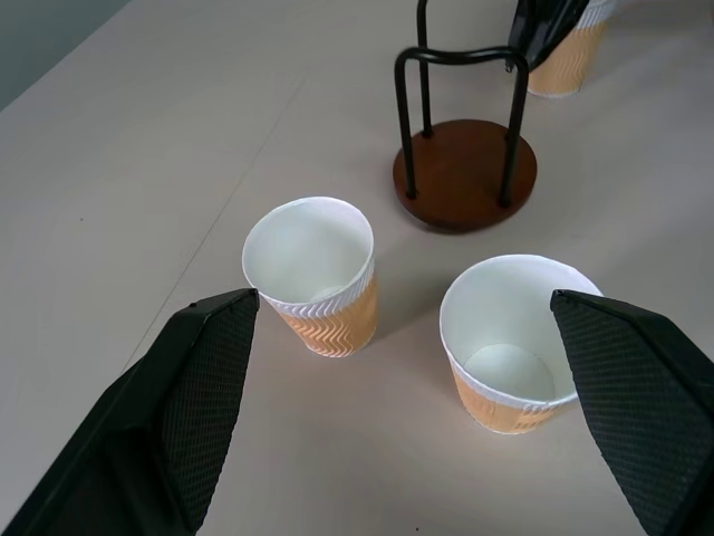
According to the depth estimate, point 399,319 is 30.1 centimeters from the camera.
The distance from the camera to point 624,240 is 30.3 centimeters.
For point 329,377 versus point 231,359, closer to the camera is point 231,359.
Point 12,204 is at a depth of 45.1 centimeters.
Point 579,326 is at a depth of 9.4 centimeters.
